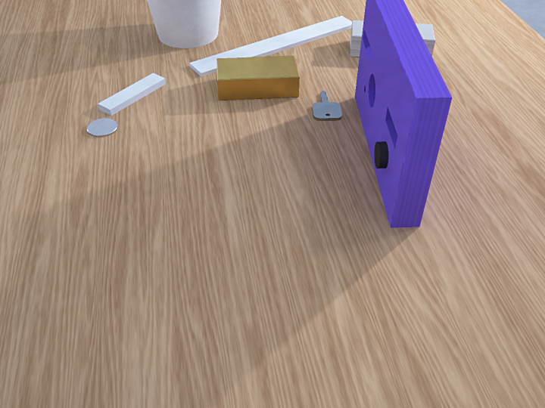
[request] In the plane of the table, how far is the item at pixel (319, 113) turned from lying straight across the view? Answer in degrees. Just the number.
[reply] 88
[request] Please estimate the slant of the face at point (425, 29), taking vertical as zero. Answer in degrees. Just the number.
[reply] 90
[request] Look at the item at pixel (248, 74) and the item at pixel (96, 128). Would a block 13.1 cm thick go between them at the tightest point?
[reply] no
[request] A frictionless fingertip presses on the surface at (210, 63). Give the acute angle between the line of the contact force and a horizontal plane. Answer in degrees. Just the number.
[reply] 90
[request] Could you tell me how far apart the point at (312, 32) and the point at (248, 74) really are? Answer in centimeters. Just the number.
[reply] 13.8
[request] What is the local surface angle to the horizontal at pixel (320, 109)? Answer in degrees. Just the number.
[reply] 0
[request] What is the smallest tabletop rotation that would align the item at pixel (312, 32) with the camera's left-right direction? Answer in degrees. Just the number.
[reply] 34
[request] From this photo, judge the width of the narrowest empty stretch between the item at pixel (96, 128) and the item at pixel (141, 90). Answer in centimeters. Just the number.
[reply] 0.7
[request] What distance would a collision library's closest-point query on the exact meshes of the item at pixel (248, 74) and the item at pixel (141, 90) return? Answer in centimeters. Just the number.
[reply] 5.0
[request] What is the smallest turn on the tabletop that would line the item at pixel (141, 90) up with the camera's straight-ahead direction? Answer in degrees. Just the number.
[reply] 37
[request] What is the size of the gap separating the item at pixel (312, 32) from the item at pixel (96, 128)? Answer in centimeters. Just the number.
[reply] 10.3
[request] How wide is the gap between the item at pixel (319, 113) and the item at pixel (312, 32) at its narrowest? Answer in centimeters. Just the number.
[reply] 8.8
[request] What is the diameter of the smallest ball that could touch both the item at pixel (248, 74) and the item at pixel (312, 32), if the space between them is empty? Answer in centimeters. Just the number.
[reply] 1.2
